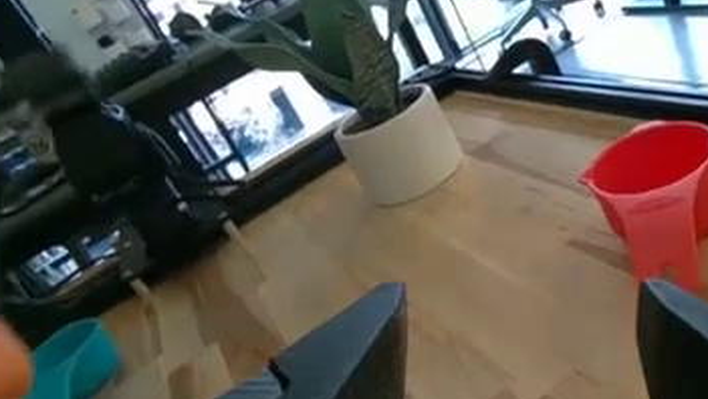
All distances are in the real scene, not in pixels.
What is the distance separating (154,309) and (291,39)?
30.1 centimetres

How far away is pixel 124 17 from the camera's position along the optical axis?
308.7cm

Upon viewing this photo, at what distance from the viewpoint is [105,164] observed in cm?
69.7

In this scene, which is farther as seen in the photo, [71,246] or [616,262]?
[71,246]

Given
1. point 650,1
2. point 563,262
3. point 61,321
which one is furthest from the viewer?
point 650,1

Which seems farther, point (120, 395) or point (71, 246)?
point (71, 246)

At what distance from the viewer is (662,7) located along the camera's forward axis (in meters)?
3.104

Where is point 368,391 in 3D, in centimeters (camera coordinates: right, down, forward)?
(0.2, 2.3, 7.8)

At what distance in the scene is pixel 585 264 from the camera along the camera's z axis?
0.380m

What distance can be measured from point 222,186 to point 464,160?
320mm

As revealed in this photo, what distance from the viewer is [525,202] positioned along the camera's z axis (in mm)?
481

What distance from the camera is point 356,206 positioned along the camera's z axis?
642 millimetres

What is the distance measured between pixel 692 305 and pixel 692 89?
44.0 cm

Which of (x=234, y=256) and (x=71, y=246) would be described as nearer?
(x=234, y=256)

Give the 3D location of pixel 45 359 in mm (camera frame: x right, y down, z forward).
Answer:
(-256, 136, 606)

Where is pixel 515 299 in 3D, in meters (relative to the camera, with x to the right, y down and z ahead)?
(0.099, 0.061, 0.388)

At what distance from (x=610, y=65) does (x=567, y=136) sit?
8.591 ft

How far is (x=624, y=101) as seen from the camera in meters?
0.516

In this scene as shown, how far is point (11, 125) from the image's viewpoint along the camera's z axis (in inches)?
13.99

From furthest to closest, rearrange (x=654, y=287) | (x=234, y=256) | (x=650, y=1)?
(x=650, y=1), (x=234, y=256), (x=654, y=287)

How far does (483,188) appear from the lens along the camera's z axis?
1.763 feet

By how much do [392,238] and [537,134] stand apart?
16.4cm

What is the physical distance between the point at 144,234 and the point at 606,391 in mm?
562
